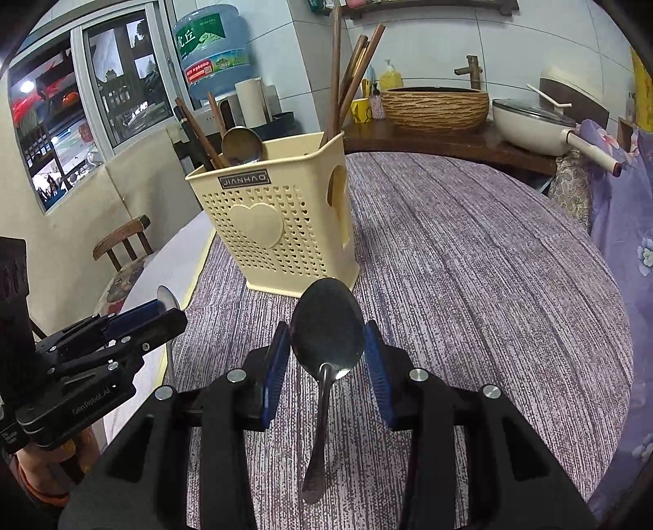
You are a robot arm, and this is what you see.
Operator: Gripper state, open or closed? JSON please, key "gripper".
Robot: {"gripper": "open"}
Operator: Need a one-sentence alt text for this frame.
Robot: A gripper reaches over a cloth-covered round table with a spoon between its jaws and a cream utensil basket behind it.
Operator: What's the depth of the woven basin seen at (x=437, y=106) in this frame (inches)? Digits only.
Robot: 21.6
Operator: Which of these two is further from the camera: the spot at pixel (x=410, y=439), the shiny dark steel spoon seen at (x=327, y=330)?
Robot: spot at pixel (x=410, y=439)
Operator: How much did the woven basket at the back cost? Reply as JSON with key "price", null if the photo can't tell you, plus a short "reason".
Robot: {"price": null, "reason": "can't tell the cost from the photo"}
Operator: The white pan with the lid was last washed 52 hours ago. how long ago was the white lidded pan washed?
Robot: The white lidded pan was last washed 52 hours ago.
